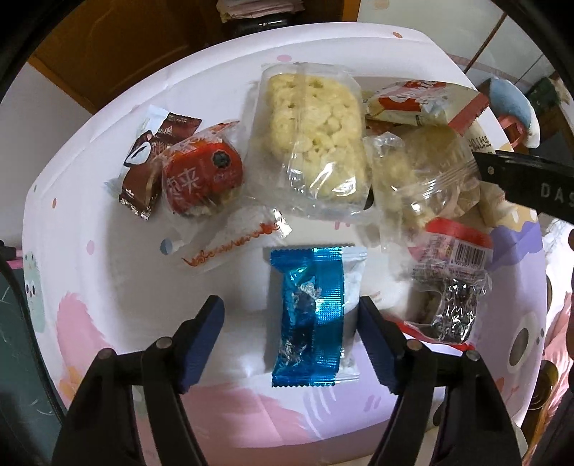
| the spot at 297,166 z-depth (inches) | 4.0 |
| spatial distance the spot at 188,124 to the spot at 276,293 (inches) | 5.1 |
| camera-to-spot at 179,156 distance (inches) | 3.9 |
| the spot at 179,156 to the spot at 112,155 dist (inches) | 4.5 |
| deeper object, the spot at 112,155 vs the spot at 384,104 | spot at 112,155 |
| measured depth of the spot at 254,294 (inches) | 4.8 |
